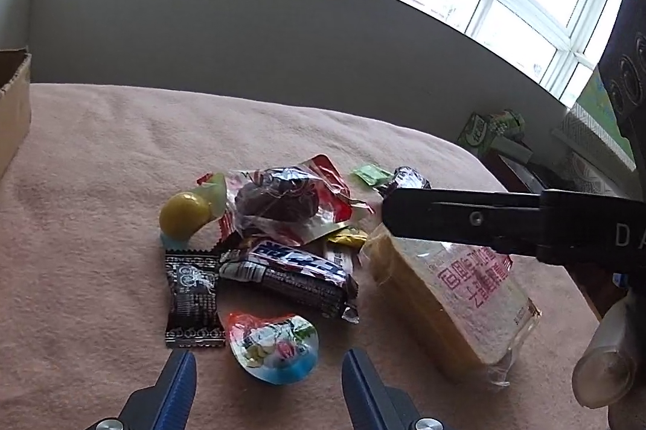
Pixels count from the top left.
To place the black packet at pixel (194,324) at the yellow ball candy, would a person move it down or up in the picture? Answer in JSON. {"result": "up"}
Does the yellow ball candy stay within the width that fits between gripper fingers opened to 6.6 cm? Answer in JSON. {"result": true}
